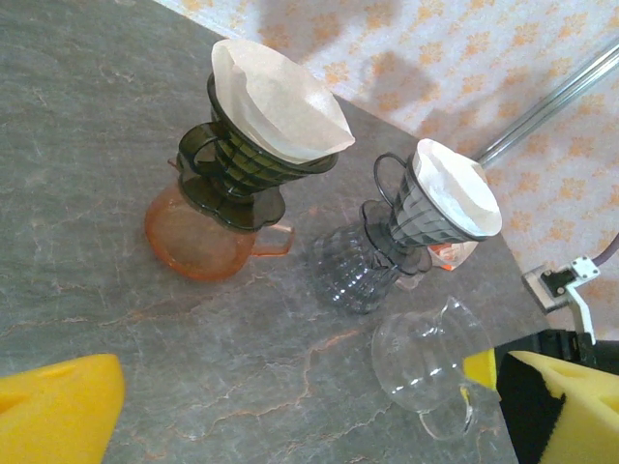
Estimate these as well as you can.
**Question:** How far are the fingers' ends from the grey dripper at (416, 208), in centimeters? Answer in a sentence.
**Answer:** The gap from the gripper tips to the grey dripper at (416, 208) is around 25.7 cm.

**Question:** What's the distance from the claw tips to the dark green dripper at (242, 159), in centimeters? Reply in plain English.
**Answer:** Distance from the fingertips to the dark green dripper at (242, 159): 18.6 cm.

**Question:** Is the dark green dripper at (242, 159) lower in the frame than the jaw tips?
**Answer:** No.

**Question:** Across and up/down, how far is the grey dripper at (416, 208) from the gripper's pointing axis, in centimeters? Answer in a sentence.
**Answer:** The alignment correction needed for the grey dripper at (416, 208) in the gripper's frame is 9.1 cm right and 5.1 cm down.

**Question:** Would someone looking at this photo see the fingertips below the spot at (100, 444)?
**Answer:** No.

